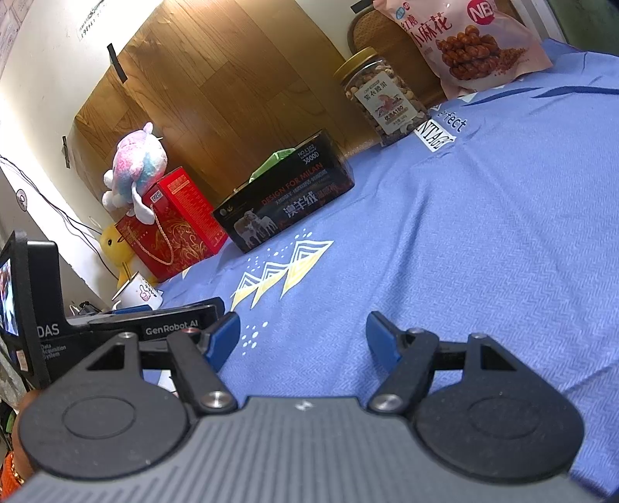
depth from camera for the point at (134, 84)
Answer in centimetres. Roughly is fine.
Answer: 51
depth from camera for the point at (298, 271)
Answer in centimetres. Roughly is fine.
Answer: 29
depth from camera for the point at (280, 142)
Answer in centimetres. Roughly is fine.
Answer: 57
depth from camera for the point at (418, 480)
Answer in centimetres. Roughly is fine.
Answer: 3
